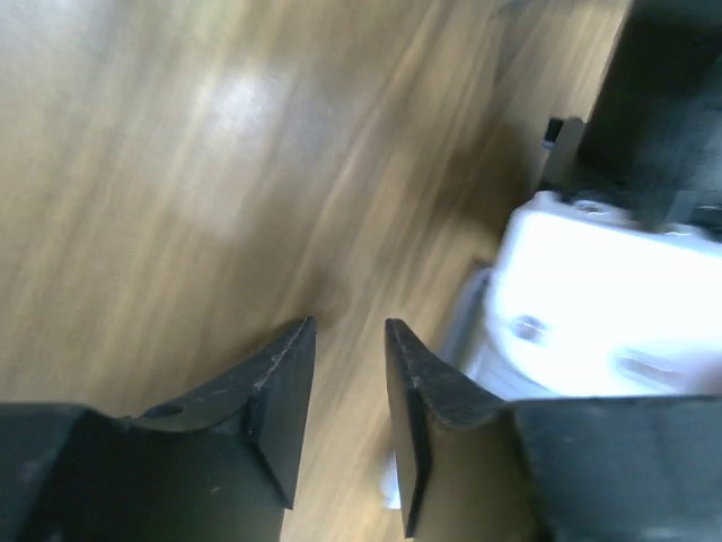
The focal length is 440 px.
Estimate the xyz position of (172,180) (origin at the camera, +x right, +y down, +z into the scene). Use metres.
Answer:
(-0.049, -0.025, 0.112)

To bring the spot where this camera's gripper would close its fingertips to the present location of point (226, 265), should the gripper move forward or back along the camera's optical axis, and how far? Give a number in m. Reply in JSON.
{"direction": "back", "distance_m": 0.021}

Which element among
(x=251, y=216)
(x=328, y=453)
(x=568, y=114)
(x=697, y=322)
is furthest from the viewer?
(x=568, y=114)

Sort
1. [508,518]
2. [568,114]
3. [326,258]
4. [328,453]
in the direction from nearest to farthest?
[508,518] < [326,258] < [328,453] < [568,114]

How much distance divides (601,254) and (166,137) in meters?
0.102

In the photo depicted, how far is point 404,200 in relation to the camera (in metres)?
0.166

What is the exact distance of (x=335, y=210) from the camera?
0.148 metres

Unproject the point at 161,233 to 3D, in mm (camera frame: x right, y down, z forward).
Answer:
(-53, -12, 115)

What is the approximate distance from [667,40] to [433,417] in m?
0.114

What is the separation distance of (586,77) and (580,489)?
244 millimetres

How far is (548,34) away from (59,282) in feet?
0.685

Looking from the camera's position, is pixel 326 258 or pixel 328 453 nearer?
pixel 326 258

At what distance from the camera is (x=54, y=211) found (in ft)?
0.323

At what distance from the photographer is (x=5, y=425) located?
0.034 metres

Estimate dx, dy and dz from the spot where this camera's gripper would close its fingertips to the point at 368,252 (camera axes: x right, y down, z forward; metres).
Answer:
(0.007, -0.025, 0.012)

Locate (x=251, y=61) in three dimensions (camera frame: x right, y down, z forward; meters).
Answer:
(-0.030, -0.057, 0.117)

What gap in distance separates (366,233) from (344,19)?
0.221 ft

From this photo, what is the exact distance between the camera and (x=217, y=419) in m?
0.067

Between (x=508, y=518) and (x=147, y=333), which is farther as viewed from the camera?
(x=147, y=333)

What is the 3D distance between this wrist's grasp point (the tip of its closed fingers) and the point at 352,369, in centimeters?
3.1

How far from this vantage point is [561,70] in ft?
0.678

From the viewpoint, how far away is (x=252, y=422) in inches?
3.03

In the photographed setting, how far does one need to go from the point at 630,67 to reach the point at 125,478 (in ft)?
0.474

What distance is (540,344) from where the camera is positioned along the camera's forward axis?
3.29 inches

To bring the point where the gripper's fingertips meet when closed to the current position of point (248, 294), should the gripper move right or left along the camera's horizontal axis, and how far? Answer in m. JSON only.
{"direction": "left", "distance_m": 0.030}

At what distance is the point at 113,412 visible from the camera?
0.119 metres

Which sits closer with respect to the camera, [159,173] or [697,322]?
[697,322]
